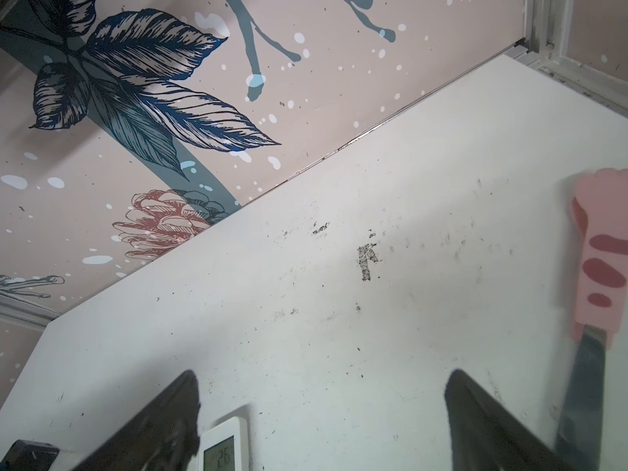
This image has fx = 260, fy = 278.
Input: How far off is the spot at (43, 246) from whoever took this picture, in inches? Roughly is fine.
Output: 23 inches
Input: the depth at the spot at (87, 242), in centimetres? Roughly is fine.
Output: 60 centimetres
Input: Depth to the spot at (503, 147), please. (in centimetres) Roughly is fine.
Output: 29 centimetres
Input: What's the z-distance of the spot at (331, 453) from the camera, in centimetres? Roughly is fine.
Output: 23 centimetres
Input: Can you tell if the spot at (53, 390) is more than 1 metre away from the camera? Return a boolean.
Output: False
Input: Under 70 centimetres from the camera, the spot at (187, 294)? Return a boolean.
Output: True
